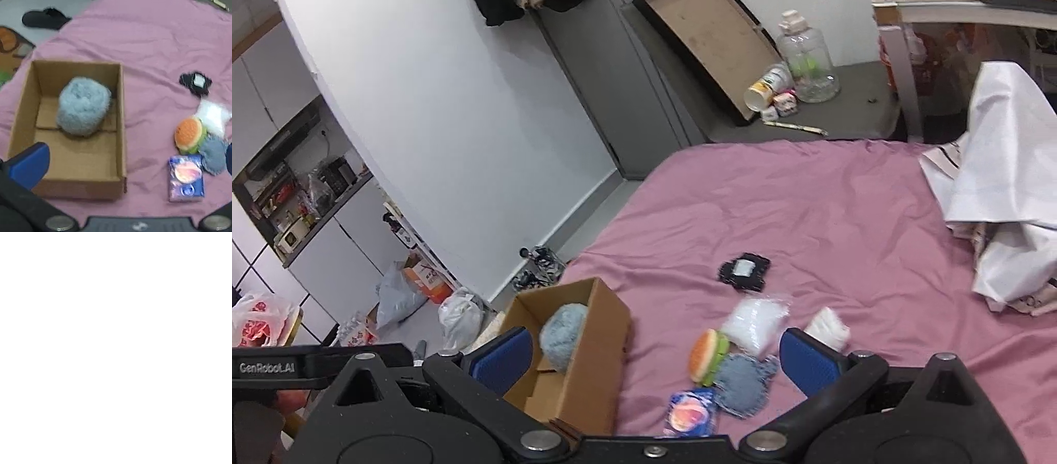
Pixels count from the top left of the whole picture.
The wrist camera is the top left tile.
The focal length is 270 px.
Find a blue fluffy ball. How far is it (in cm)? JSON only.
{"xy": [84, 107], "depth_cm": 40.1}
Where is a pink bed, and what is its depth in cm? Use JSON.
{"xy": [160, 42], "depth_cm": 62.1}
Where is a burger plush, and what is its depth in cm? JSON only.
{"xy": [189, 134], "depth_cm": 43.2}
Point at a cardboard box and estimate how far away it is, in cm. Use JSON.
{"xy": [84, 162], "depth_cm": 41.2}
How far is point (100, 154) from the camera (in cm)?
42.5
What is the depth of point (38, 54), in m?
0.559
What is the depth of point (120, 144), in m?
0.350
